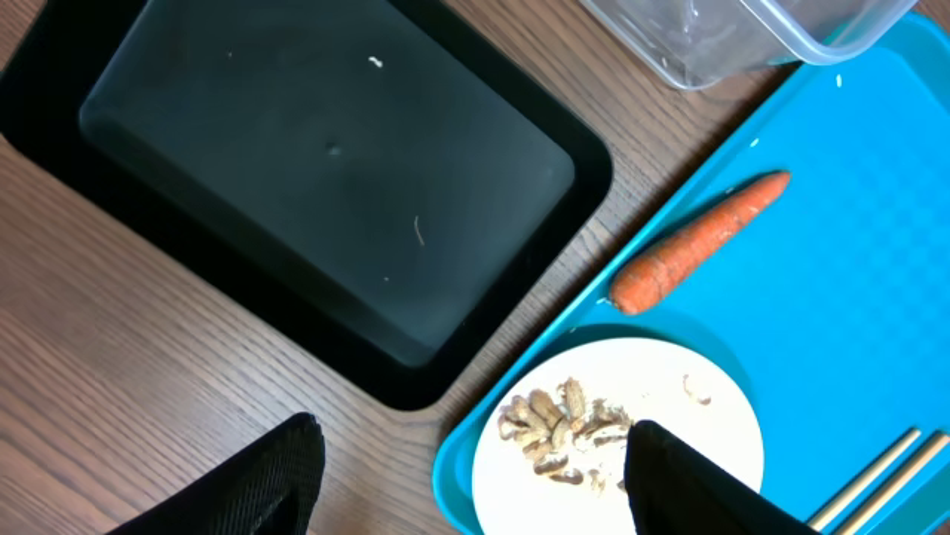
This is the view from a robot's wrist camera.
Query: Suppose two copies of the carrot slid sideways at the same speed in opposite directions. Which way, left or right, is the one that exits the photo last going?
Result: left
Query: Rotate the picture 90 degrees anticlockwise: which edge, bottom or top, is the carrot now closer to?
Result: top
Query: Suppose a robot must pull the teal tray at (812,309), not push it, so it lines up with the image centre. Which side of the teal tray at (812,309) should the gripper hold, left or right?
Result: left
